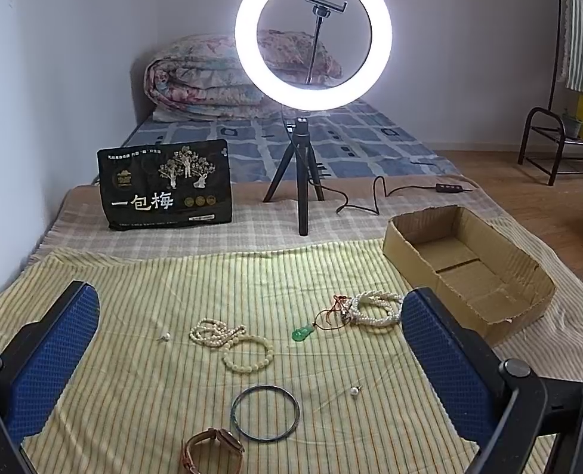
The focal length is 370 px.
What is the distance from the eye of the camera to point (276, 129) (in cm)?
122.7

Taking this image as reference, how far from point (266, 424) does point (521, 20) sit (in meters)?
2.469

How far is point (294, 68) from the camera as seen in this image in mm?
1226

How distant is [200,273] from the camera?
0.538 meters

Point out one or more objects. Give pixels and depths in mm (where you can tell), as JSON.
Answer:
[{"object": "striped cloth", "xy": [138, 283], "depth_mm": 501}, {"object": "open cardboard box", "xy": [472, 265], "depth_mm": 566}, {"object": "green pendant", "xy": [301, 334], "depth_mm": 453}, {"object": "coiled pearl strand", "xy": [376, 309]}, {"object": "loose bead bracelet", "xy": [230, 343]}, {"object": "leather watch", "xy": [212, 455], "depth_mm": 308}]

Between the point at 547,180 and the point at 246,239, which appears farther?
the point at 547,180

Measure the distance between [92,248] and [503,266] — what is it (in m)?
0.684

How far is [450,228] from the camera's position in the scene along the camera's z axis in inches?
24.84

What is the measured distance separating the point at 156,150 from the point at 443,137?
1.909 metres

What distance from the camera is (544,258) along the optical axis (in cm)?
57.6

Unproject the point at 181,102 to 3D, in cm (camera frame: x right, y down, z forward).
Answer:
(-39.4, -48.4, 122.6)

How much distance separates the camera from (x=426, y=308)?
10.2 cm

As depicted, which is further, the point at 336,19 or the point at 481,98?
the point at 481,98

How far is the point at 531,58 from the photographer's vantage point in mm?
1808

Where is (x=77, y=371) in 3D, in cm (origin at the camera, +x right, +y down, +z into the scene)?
(-24.0, 16.7, 35.7)

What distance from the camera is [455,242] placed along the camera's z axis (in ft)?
2.033

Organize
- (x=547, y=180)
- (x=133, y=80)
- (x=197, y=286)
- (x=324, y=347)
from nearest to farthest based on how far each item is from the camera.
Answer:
(x=324, y=347) → (x=197, y=286) → (x=133, y=80) → (x=547, y=180)

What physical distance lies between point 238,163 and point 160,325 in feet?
1.876
